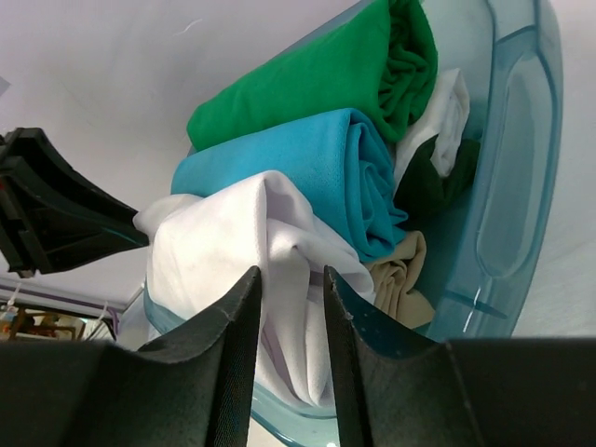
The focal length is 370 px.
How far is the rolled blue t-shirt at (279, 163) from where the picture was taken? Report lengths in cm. About 20.6 cm.
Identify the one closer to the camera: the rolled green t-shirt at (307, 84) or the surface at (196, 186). The rolled green t-shirt at (307, 84).
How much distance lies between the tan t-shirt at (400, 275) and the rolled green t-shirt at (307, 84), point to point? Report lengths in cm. About 12.4 cm.
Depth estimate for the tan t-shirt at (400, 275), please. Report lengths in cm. About 20.5 cm.
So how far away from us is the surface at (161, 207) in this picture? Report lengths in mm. About 310 mm.
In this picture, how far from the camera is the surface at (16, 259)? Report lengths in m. About 0.282 m.
